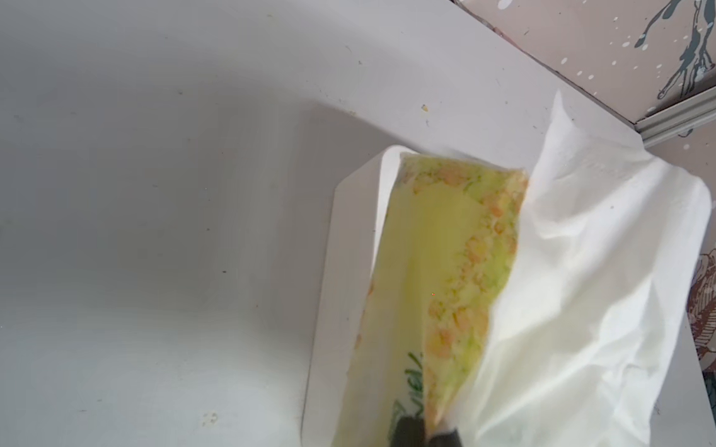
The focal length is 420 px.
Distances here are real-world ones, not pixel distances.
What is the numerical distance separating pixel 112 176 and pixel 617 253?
24.2 centimetres

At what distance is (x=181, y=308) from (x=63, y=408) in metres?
0.058

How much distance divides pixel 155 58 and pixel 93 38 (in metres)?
0.029

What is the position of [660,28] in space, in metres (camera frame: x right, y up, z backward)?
(0.467, 0.283, -0.568)

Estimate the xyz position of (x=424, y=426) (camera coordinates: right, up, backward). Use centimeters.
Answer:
(1.3, -3.6, -8.2)

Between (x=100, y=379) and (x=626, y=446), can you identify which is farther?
(x=100, y=379)

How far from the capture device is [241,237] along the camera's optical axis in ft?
0.892

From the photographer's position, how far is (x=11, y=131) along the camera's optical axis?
22.8cm

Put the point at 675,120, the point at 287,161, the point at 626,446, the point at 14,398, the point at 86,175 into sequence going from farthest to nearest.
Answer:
the point at 675,120, the point at 287,161, the point at 86,175, the point at 14,398, the point at 626,446

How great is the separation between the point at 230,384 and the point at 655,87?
82.0cm

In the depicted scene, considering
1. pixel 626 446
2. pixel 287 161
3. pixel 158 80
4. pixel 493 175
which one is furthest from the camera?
pixel 287 161

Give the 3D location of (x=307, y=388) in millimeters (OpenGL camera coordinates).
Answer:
(-27, -91, -268)

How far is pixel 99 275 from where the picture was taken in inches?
9.11

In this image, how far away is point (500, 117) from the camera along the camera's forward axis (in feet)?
1.522

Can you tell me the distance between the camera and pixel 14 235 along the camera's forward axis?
21.9cm

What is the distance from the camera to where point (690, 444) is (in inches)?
20.03

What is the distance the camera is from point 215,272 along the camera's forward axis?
258 mm

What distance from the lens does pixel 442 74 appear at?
16.71 inches

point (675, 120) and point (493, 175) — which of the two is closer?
point (493, 175)

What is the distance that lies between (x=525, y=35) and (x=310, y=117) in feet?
1.366

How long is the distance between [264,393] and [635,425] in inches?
7.48

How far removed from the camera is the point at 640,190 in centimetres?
13.3

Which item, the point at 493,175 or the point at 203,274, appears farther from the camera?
the point at 203,274
